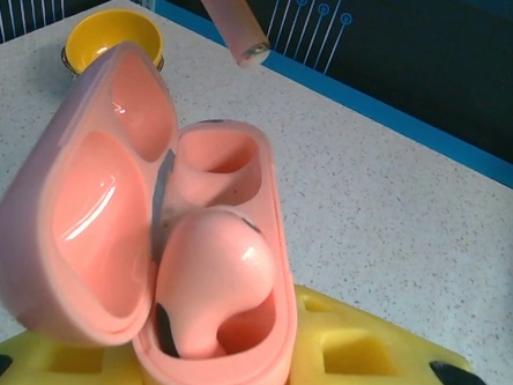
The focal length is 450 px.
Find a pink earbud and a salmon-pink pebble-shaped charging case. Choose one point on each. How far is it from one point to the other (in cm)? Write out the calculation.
Pink earbud: pixel (216, 267), depth ≈ 5.2 cm
Salmon-pink pebble-shaped charging case: pixel (88, 214), depth ≈ 5.7 cm
Offset in the image plane ≈ 1.7 cm
Depth offset = 5.7 - 5.2 = 0.5 cm
Total distance = √(offset in the image plane² + depth offset²) = √(1.7² + 0.5²) = 1.8 cm
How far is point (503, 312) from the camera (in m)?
0.43
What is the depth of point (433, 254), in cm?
47.0
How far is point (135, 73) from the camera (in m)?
0.08
